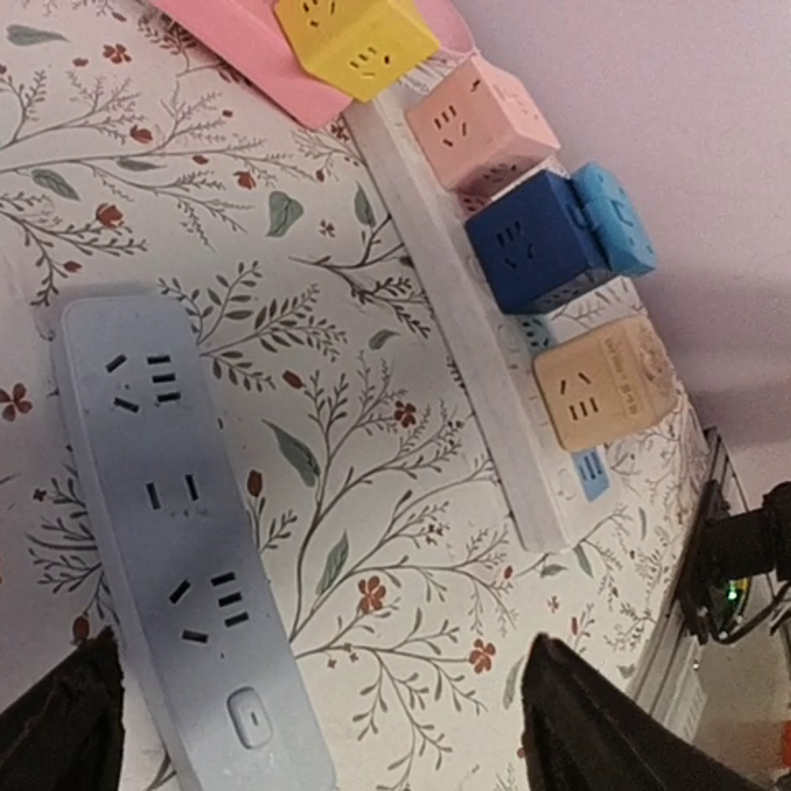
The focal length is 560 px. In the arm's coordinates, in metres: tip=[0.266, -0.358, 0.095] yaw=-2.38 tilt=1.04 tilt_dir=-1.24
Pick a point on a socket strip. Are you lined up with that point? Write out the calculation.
Socket strip: at (206, 646)
Where the gripper would land if it went straight down: (189, 659)
Offset right in the image ≈ 0.005 m
Offset up in the image ≈ 0.004 m
Image right, in the arm's axes = (cos(yaw), sin(yaw)) = (cos(-2.38), sin(-2.38)) = (-0.724, -0.690)
Image up, in the arm's axes = (-sin(yaw), cos(yaw)) = (0.690, -0.724)
Move = offset right × image right + offset up × image up = 0.005 × (-0.724, -0.690) + 0.004 × (0.690, -0.724) = (-0.001, -0.006) m
Goal = tip + move = (0.266, -0.358) + (-0.001, -0.006) = (0.265, -0.364) m
Length of the move = √((-0.001)² + (-0.006)²) = 0.006 m
Lined up (within 0.02 m)? 0.006 < 0.02, so yes
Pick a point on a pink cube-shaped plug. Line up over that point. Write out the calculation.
Pink cube-shaped plug: at (482, 131)
Where the gripper would land if it went straight down: (189, 659)
Offset right in the image ≈ 0.118 m
Offset up in the image ≈ 0.255 m
Image right, in the arm's axes = (cos(yaw), sin(yaw)) = (cos(-2.38), sin(-2.38)) = (-0.724, -0.690)
Image up, in the arm's axes = (-sin(yaw), cos(yaw)) = (0.690, -0.724)
Move = offset right × image right + offset up × image up = 0.118 × (-0.724, -0.690) + 0.255 × (0.690, -0.724) = (0.091, -0.266) m
Goal = tip + move = (0.266, -0.358) + (0.091, -0.266) = (0.357, -0.624) m
Length of the move = √(0.091² + (-0.266)²) = 0.281 m
Lined up before moving (within 0.02 m)? 0.281 ≥ 0.02, so no
